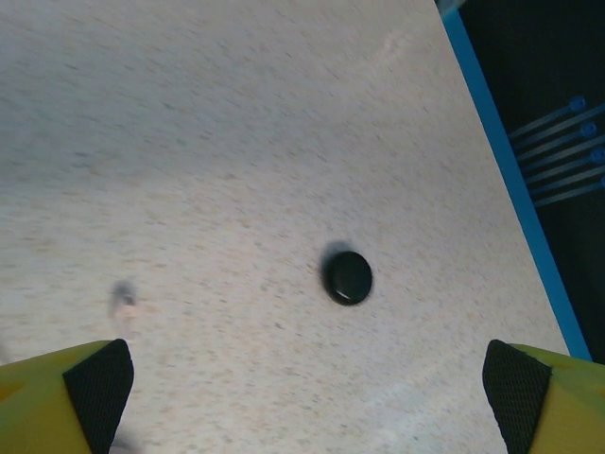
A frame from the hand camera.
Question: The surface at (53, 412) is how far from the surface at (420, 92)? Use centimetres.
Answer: 49.3 centimetres

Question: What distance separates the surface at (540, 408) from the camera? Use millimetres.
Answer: 71 millimetres

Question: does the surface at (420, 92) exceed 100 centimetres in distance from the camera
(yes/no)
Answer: no

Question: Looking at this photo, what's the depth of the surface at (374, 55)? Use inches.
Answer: 17.5 inches

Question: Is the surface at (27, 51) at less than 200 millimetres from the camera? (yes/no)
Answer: no

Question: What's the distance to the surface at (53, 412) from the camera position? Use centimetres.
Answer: 6.7 centimetres

